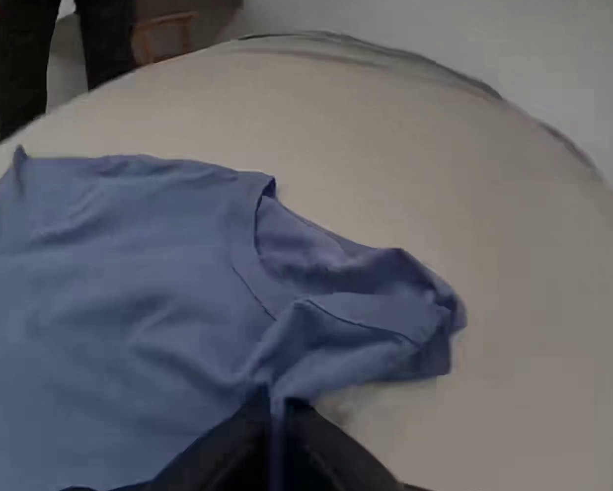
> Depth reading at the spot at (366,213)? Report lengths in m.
around 0.215 metres
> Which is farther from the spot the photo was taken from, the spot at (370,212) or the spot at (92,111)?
the spot at (92,111)
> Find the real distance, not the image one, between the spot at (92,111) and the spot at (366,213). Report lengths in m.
around 0.466 metres
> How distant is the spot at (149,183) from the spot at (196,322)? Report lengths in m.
around 0.127 metres
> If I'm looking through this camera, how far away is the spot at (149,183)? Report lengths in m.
around 0.196 metres
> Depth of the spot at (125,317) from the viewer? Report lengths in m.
around 0.135 metres
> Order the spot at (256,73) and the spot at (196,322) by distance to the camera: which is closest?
the spot at (196,322)
